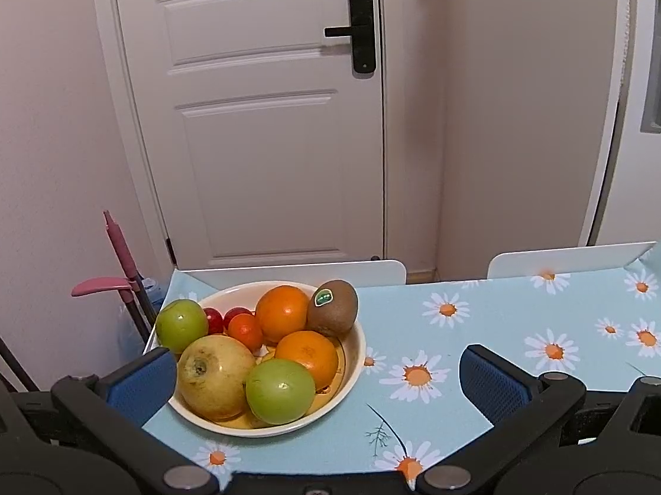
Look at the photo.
<question>Is the measured width of the kiwi at column 332, row 308 below 3 cm? (Y/N)</question>
<answer>N.</answer>
<question>As the camera sees it, how much left or right, up or down, and forward or back does the kiwi at column 332, row 308 need to travel to get to the cream bowl at column 353, row 367? Report lengths in centimeters. Count right and up and forward as positive.</question>
<answer>(1.9, -5.2, -1.8)</answer>
